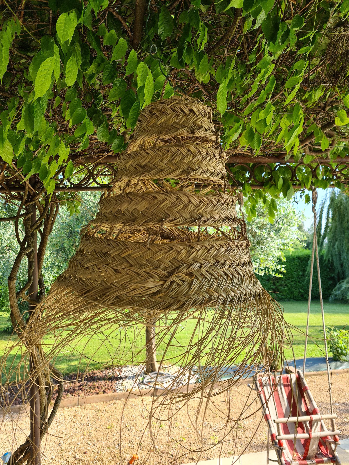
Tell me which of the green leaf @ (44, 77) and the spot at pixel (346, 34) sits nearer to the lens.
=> the green leaf @ (44, 77)
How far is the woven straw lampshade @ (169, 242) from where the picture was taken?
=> Depth: 110.9 cm.
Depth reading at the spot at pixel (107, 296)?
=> Roughly 105.8 cm from the viewpoint.
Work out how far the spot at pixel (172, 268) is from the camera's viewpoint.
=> Depth: 105.5 cm.
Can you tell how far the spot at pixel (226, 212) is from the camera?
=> Somewhere near 113.5 cm.
